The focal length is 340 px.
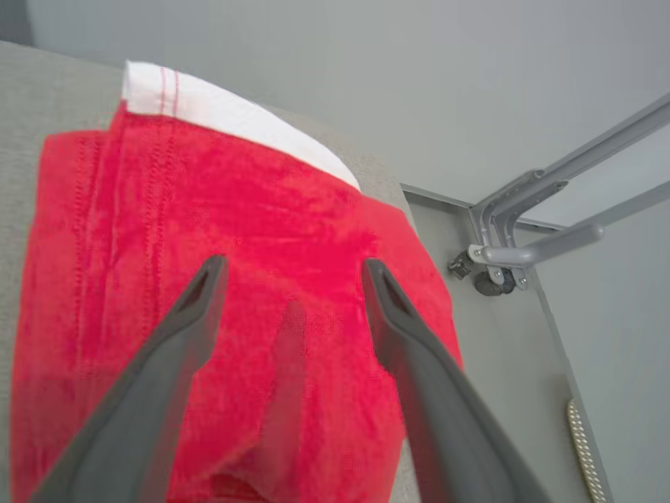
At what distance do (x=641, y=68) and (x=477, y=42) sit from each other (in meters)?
0.302

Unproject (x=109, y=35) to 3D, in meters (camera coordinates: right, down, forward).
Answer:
(-0.296, -0.284, 0.405)

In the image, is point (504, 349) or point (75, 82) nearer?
point (75, 82)

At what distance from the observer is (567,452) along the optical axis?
769mm

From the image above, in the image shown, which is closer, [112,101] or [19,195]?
[19,195]

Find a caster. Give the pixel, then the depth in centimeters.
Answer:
(488, 284), 80.4 centimeters

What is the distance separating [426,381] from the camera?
0.071 m

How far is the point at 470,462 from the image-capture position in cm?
5.8

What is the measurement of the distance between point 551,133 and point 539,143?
3.0 cm

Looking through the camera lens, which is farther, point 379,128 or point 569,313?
point 569,313

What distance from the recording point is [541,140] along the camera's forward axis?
706 millimetres

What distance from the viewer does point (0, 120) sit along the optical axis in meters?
0.158

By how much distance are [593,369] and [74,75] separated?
95.6 centimetres

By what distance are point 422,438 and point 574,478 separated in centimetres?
95.2

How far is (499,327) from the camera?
81.0 centimetres

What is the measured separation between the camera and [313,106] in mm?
561

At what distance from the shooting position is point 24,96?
0.569ft

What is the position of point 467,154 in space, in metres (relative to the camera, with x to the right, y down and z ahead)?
(0.266, -0.198, 0.717)

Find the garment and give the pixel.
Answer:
(243,209)
